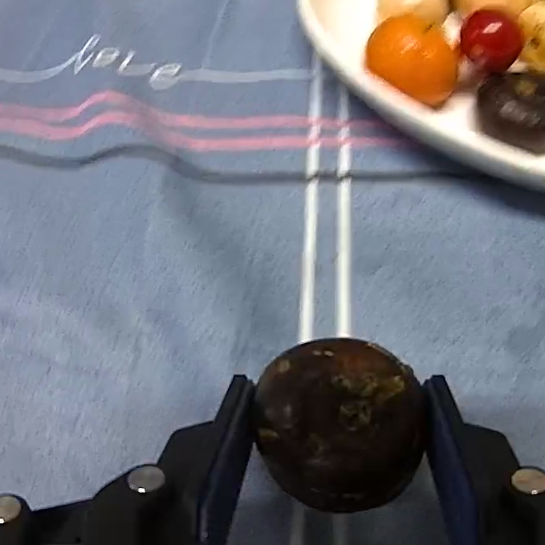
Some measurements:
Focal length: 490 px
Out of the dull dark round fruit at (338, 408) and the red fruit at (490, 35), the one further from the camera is the red fruit.
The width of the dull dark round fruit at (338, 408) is 4 cm.
